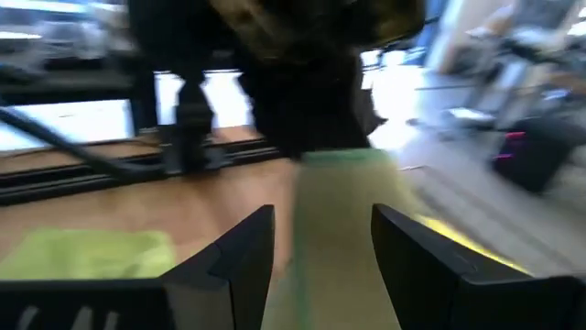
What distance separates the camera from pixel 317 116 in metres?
0.158

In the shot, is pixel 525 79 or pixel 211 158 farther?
pixel 525 79

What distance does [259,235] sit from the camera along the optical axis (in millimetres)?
79

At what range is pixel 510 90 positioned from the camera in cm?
325.6

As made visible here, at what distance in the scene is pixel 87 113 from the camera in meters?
0.798

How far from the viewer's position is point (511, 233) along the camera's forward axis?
2058mm

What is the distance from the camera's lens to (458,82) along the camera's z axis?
4597 millimetres

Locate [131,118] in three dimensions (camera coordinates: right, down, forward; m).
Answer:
(-0.509, -0.143, 0.897)

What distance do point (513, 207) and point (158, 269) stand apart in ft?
8.856

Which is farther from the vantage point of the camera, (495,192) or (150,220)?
(495,192)

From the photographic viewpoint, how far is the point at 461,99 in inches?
172.33

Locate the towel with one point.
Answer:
[343,228]

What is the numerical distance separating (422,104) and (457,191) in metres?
1.945

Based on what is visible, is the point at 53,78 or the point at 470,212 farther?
the point at 470,212

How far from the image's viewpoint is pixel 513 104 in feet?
10.772

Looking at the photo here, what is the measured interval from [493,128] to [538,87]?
0.698m

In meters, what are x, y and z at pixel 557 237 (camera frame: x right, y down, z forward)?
(1.826, 0.508, 2.089)

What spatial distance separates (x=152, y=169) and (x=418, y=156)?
2664 mm
